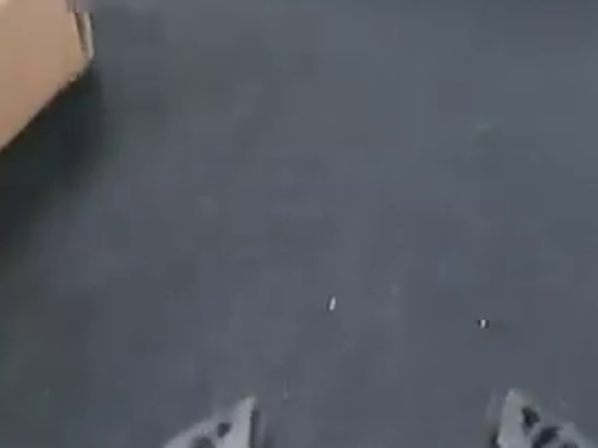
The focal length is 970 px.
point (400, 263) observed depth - 11.9 inches.
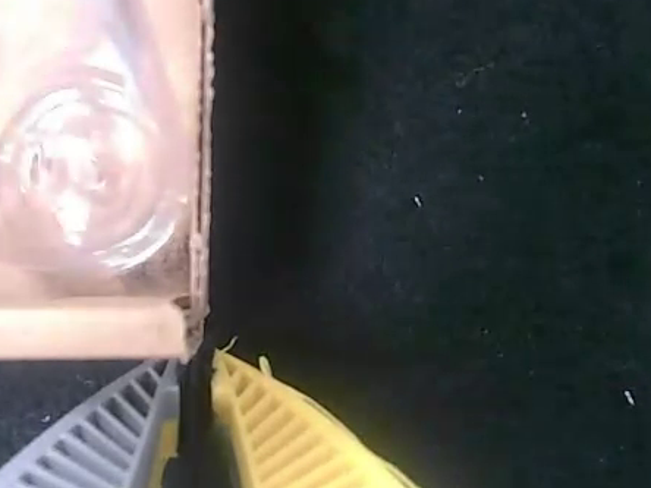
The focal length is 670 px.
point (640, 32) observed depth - 6.1 inches.
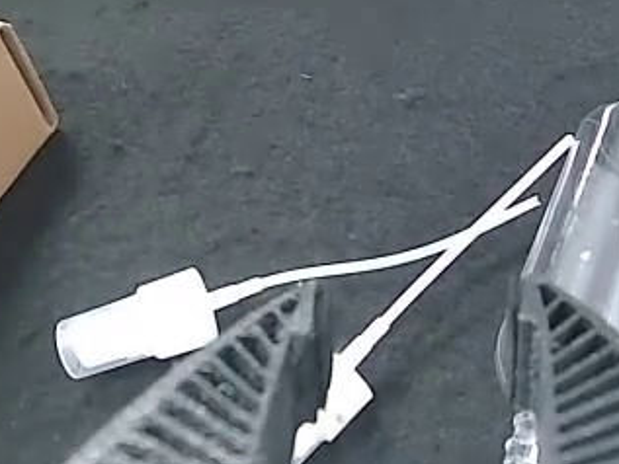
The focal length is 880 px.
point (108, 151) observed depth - 13.3 inches.
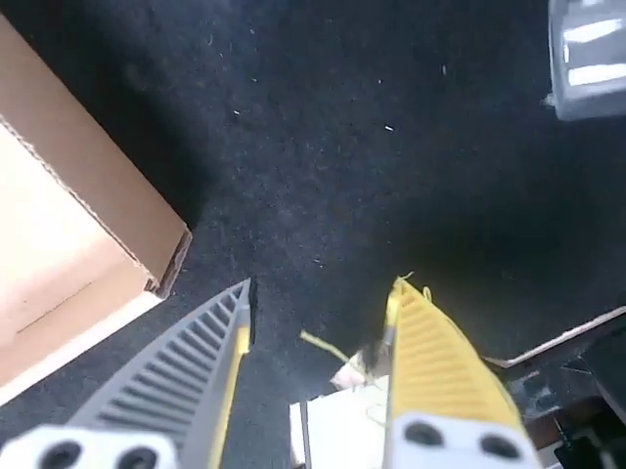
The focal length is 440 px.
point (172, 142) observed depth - 7.2 inches.
